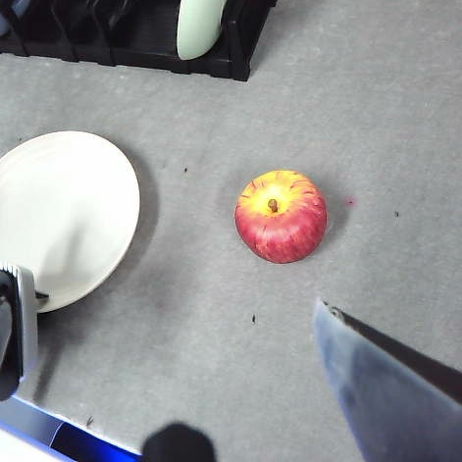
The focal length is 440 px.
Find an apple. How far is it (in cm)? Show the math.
Position in the image: (282, 217)
Edges: (249, 183), (315, 249)
Span in the image = sqrt((315 - 249)^2 + (249 - 183)^2) = 93 px
Real span ≈ 7.2 cm
Distance = focal length * real span / span in the image = 440 * 7.2 / 93 = 34.1 cm
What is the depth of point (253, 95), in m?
0.461
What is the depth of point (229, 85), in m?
0.475
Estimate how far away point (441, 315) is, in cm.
33.3
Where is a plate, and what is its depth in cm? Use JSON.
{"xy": [52, 212], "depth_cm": 47.4}
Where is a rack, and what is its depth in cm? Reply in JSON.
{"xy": [146, 41], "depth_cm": 52.8}
